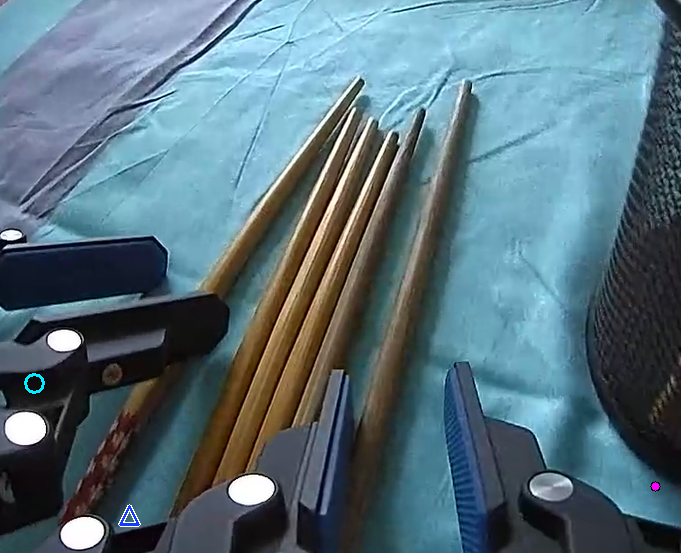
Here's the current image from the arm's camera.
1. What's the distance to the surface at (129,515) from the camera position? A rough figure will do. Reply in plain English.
I'd estimate 12 centimeters.
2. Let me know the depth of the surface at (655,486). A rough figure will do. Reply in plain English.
That's 10 centimeters.
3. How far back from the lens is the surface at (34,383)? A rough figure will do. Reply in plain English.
Close to 9 centimeters.
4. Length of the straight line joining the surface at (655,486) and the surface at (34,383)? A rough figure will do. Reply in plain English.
Around 13 centimeters, point to point.
